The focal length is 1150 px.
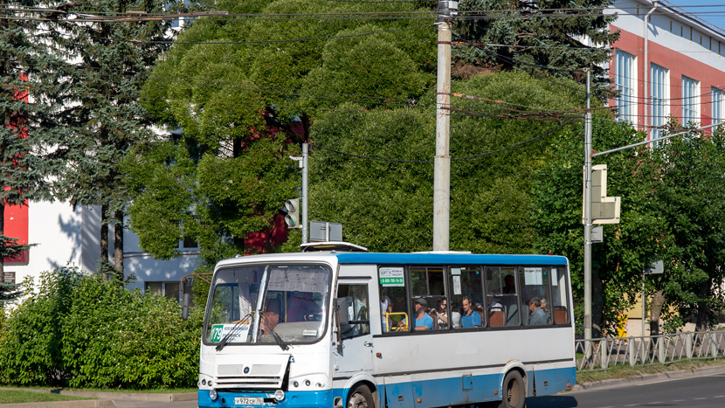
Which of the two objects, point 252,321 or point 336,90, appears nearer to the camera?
point 252,321

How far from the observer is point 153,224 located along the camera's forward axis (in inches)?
1607

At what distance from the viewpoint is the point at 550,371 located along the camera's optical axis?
21685 mm

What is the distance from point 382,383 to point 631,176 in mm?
18436

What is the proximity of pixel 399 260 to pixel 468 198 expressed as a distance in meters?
17.1

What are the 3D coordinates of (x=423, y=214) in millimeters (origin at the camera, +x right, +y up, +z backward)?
(1849, -322, -35202)

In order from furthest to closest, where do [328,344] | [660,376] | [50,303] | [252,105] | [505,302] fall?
1. [252,105]
2. [660,376]
3. [50,303]
4. [505,302]
5. [328,344]

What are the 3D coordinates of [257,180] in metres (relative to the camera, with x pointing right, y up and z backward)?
(-3.65, 0.82, -40.00)

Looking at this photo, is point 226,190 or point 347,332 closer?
point 347,332

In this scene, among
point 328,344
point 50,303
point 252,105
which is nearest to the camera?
point 328,344

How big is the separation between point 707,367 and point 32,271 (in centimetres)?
3281

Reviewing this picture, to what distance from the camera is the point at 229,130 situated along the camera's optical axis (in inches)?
1549

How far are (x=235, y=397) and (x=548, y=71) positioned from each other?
2686 cm

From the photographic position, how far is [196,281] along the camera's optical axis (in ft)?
139

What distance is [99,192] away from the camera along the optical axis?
45.0m

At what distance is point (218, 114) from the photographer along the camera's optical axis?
39.0 meters

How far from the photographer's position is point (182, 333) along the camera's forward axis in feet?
82.1

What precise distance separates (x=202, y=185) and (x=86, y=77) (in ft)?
27.4

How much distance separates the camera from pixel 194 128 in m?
39.7

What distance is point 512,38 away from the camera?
134 feet

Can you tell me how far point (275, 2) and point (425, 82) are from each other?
5.94 metres

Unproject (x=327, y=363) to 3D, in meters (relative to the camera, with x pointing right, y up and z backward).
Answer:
(-0.51, -2.33, -16.86)

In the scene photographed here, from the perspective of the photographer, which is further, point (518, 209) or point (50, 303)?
point (518, 209)
